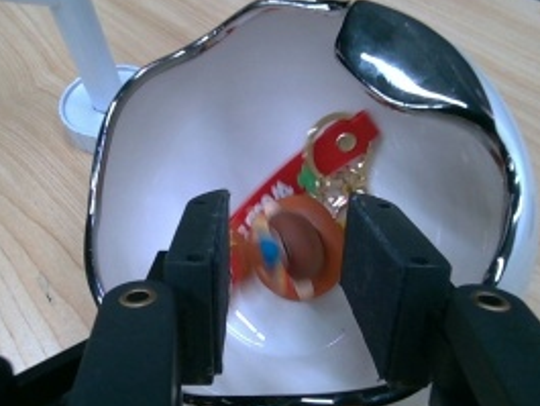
The z-distance from the camera to point <422, 47> is 10.8cm.
Point <506, 213> is at a depth of 9.9cm.
Looking at point <255, 190> and point <111, 23>, the one further back is point <111, 23>.
Seen from the camera, point <241, 147> lies at a depth of 18.5cm.
